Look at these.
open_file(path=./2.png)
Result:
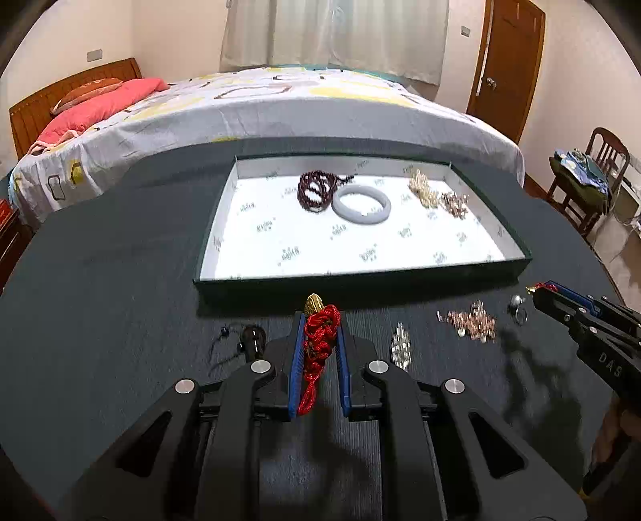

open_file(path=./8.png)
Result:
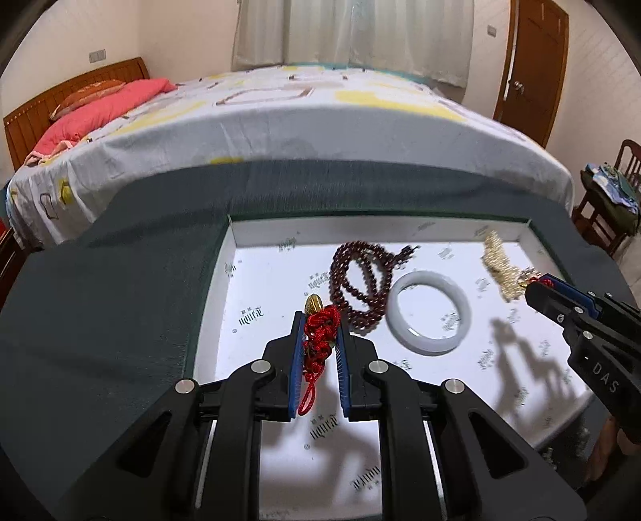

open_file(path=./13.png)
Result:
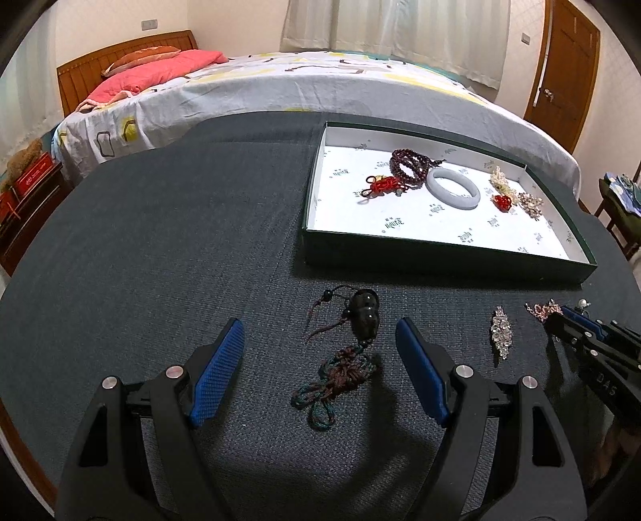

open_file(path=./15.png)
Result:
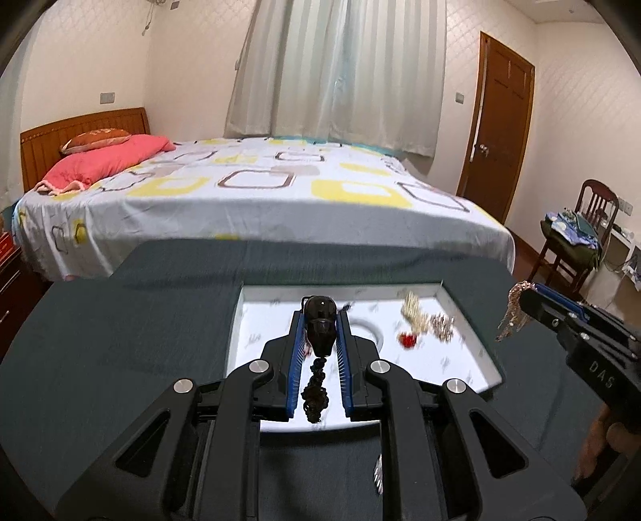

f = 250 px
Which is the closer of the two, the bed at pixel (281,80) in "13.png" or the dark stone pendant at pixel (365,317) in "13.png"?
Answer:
The dark stone pendant
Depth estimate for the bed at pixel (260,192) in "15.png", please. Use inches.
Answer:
23.1 inches
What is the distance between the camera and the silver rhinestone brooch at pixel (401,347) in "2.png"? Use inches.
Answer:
6.4 inches
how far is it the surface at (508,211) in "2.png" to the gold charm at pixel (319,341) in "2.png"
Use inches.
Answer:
16.4 inches
